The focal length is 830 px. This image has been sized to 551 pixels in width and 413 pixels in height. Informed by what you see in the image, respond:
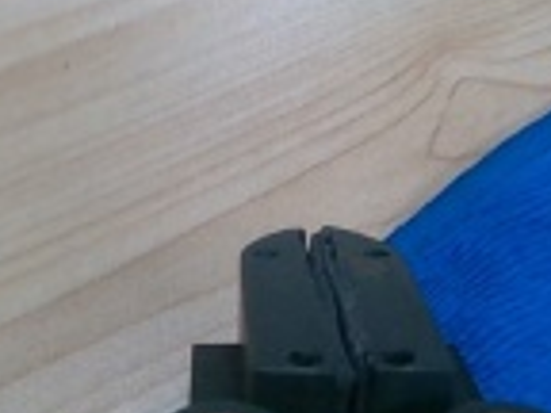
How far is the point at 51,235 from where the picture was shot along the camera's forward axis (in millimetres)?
128

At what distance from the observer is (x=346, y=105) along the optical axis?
0.150 metres

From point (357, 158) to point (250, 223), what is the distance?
0.023m

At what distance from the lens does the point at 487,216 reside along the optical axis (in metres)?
0.132

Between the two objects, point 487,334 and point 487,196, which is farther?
point 487,196

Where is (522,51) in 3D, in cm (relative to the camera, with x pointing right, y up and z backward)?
(4.7, 2.9, -16.2)

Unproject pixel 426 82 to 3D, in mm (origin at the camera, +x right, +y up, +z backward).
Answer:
(27, 23, -155)

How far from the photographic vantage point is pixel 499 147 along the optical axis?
14.8cm

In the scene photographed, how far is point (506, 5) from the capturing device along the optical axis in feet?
0.555

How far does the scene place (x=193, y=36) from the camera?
15.5 centimetres

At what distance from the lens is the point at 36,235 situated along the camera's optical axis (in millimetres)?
128

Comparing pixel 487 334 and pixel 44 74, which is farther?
pixel 44 74

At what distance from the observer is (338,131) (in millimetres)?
146

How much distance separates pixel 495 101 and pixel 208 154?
5.4 centimetres

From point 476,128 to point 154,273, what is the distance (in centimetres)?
6.4

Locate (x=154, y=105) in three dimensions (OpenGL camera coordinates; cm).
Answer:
(-2.1, 1.7, -14.5)

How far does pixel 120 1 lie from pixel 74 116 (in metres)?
0.029

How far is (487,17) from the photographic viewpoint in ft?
0.546

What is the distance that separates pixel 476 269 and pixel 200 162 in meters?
0.049
